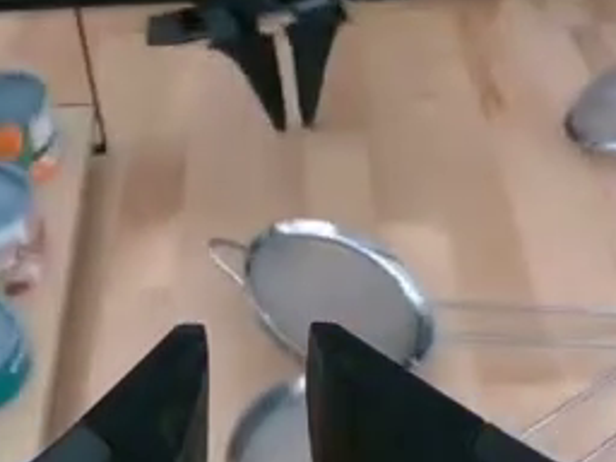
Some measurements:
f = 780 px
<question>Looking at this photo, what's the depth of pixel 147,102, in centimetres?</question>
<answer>~66.8 cm</answer>
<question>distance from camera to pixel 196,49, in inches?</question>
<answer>~28.4 in</answer>
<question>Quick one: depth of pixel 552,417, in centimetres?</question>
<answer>~47.6 cm</answer>
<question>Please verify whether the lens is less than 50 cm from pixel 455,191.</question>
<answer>no</answer>
